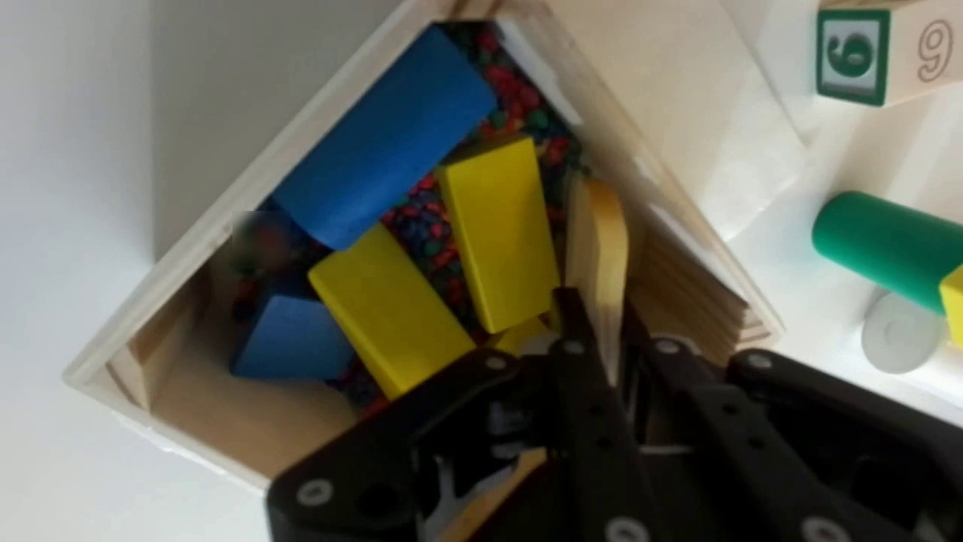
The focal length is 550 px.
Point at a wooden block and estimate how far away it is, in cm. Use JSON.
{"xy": [490, 181], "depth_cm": 16.4}
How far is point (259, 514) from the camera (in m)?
0.077
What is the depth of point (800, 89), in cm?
19.5
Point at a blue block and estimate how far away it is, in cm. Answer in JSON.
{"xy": [429, 98], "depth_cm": 14.0}
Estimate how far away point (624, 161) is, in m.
0.152
